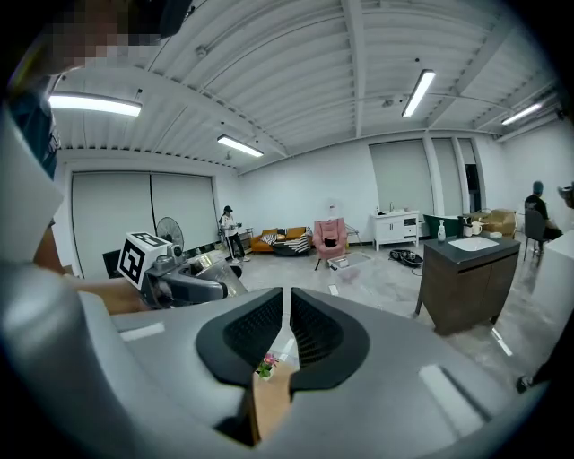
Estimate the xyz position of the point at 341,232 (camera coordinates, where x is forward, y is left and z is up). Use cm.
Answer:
(251.3, -105.3, -11.3)

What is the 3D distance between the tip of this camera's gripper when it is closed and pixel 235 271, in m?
0.17

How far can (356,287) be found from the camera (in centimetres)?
167.6

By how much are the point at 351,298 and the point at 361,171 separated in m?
2.92

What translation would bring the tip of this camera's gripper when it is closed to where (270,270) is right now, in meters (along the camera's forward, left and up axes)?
(2.697, 0.335, -0.873)

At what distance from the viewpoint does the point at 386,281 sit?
159.3 centimetres

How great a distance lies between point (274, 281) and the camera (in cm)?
231.0

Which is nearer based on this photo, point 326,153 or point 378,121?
point 378,121

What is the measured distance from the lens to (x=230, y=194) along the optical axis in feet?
13.93

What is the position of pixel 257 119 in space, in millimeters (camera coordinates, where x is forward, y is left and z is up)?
(2102, 527, 1975)

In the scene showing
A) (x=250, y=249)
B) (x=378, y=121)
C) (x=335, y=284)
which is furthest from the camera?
(x=250, y=249)

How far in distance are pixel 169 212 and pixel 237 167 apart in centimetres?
266.3

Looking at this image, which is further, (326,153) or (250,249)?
(250,249)

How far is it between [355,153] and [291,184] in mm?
1896

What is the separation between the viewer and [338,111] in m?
2.03

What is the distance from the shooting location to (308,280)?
2.15 metres

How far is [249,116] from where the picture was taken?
195.2 centimetres

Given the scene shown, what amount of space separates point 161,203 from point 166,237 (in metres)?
1.12

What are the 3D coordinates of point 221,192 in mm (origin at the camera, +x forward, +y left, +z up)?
(3954, 2045, 1080)

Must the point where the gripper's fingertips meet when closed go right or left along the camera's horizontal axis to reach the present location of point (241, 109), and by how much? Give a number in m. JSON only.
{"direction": "left", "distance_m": 0.722}

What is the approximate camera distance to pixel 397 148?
261.5 cm

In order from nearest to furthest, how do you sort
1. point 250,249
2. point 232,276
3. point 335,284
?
point 232,276 → point 335,284 → point 250,249

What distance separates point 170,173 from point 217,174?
1.39 m

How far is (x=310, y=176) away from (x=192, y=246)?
3737mm

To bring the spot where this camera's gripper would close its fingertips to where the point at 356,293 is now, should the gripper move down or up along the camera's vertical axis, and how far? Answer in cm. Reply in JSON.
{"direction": "down", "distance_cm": 81.2}

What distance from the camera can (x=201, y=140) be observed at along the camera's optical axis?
91.18 inches
